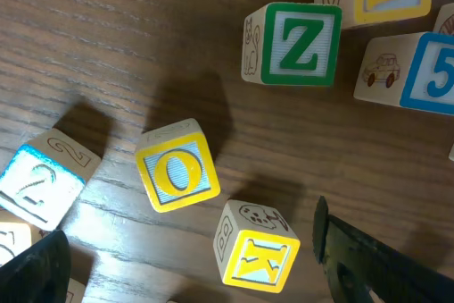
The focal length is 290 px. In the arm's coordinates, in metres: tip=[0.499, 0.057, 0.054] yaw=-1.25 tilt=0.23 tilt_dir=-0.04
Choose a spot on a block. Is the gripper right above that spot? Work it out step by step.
Block: at (174, 161)
Spot straight below the gripper: (178, 206)
Error right in the image ≈ -0.002 m
Error up in the image ≈ 0.020 m
Image right, in the arm's axes = (cos(yaw), sin(yaw)) = (cos(-1.25), sin(-1.25)) = (0.315, -0.949)
Image up, in the arm's axes = (-sin(yaw), cos(yaw)) = (0.949, 0.315)
Move = error right · image right + error up · image up = -0.002 · (0.315, -0.949) + 0.020 · (0.949, 0.315) = (0.018, 0.008) m
Target = tip + move = (0.499, 0.057) + (0.018, 0.008) = (0.517, 0.065) m
Distance to move = √(0.018² + 0.008²) = 0.01970 m
Lined up (within 0.02 m)? 0.01970 < 0.02, so yes
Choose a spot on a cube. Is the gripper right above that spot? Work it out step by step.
Cube: at (291, 36)
Spot straight below the gripper: (178, 206)
Error right in the image ≈ 0.043 m
Error up in the image ≈ 0.069 m
Image right, in the arm's axes = (cos(yaw), sin(yaw)) = (cos(-1.25), sin(-1.25)) = (0.315, -0.949)
Image up, in the arm's axes = (-sin(yaw), cos(yaw)) = (0.949, 0.315)
Move = error right · image right + error up · image up = 0.043 · (0.315, -0.949) + 0.069 · (0.949, 0.315) = (0.079, -0.019) m
Target = tip + move = (0.499, 0.057) + (0.079, -0.019) = (0.578, 0.038) m
Distance to move = √(0.079² + (-0.019)²) = 0.081 m
Lined up (within 0.02 m)? 0.081 ≥ 0.02, so no
